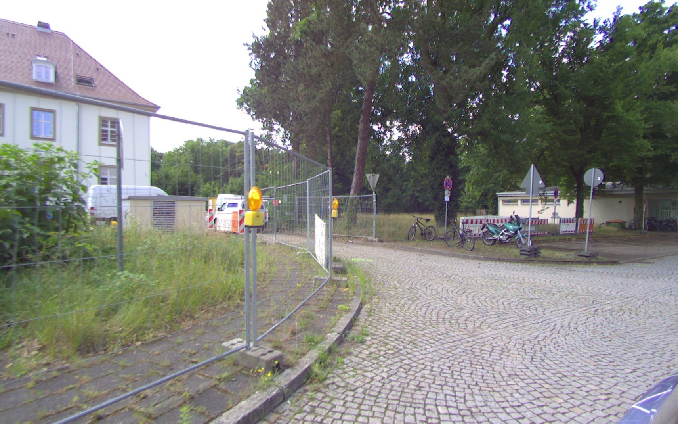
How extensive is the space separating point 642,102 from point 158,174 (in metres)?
71.4

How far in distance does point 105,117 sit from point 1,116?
645 cm

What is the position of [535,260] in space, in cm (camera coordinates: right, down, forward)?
(632, 149, 1282)

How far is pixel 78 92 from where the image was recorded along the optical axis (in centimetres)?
223

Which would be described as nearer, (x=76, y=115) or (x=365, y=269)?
(x=365, y=269)

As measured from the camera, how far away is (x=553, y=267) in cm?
1108

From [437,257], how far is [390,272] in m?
4.04

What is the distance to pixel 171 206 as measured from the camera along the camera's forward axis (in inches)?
639

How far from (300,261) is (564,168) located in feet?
88.1

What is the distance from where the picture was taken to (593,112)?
87.0ft

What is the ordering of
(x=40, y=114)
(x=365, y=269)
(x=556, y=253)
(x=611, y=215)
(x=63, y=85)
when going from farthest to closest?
1. (x=611, y=215)
2. (x=40, y=114)
3. (x=556, y=253)
4. (x=365, y=269)
5. (x=63, y=85)

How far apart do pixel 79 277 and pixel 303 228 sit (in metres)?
17.1

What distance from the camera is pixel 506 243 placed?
55.9ft

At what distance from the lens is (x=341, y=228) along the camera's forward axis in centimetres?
1887

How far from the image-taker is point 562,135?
24438 millimetres

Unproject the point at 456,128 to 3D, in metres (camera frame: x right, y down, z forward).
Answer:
(6.57, -4.47, 22.19)

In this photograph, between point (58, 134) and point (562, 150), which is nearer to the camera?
point (562, 150)

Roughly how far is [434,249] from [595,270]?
4.87m

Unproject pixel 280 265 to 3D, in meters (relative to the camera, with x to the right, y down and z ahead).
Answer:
(-1.29, 1.13, 8.61)

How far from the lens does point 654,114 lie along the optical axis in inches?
1058

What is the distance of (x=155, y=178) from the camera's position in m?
72.6

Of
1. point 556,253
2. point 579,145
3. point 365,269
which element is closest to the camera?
point 365,269

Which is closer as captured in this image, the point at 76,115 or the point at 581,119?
the point at 581,119
